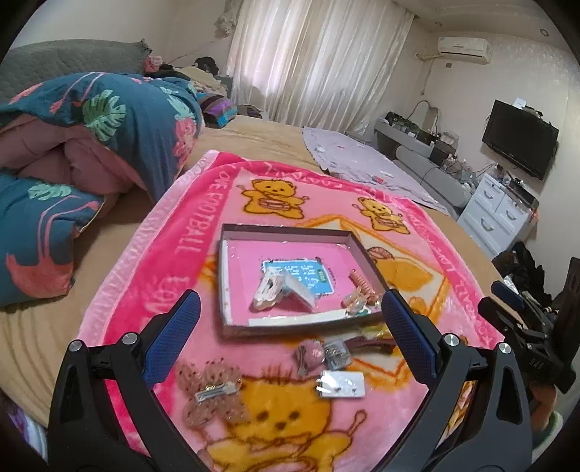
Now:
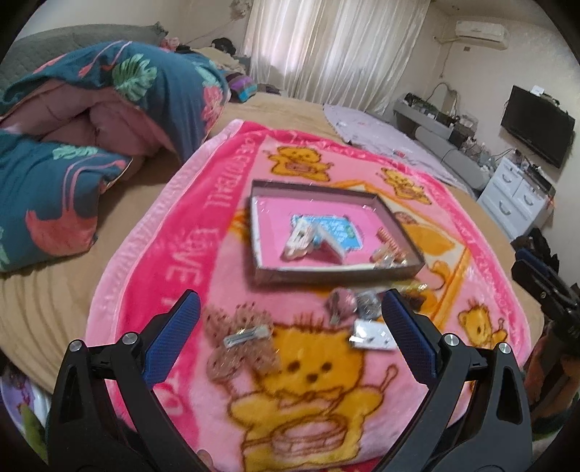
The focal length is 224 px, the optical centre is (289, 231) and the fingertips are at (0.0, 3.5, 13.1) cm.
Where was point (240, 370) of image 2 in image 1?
[213, 420]
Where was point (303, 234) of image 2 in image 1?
[271, 283]
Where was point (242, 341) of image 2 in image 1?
[212, 396]
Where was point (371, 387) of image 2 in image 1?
[339, 432]
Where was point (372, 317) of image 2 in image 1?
[340, 367]
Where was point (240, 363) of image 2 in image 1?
[212, 414]
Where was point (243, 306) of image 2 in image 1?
[212, 363]
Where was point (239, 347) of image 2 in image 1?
[210, 401]
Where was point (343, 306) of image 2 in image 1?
[309, 359]
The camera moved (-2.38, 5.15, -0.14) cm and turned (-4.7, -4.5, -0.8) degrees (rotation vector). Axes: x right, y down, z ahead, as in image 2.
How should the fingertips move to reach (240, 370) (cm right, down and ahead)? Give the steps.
Match in image 1: (213, 420)
Lens distortion: too large to triangulate
Depth by eye ≈ 20.6 cm
Right of the camera ≈ -5.3 cm
Down from the camera ≈ 15.1 cm
From the fingertips = (right, down, depth) − fingertips = (-5.3, 15.1, 20.6) − (0.0, 3.5, 13.1) = (-5.3, 11.6, 7.5) cm
Between the fingers? no
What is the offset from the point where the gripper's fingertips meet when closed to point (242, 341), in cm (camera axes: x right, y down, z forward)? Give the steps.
Match in image 1: (212, 396)
Lens distortion: too large to triangulate
Depth by eye ≈ 20.7 cm
Right of the camera ≈ -4.9 cm
Down from the camera ≈ 11.3 cm
From the fingertips = (right, down, depth) − fingertips = (-4.9, 11.3, 20.7) − (0.0, 3.5, 13.1) = (-4.9, 7.8, 7.6) cm
Between the fingers? no
